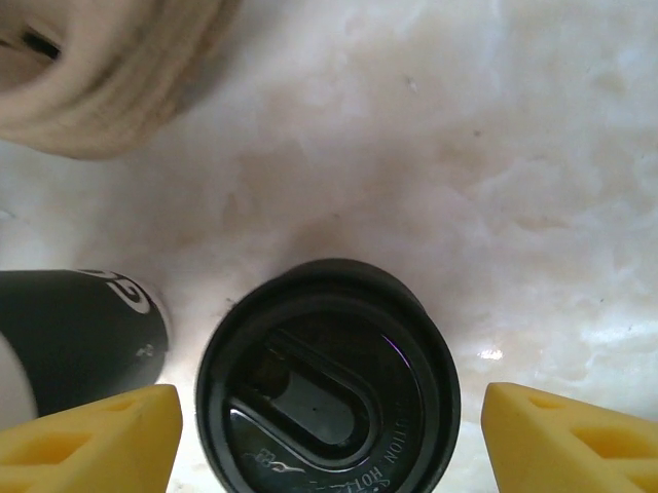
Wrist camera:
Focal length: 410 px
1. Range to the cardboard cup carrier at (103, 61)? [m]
0.100 m
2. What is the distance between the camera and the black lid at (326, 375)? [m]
0.123 m
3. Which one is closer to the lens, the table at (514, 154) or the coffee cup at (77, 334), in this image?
the coffee cup
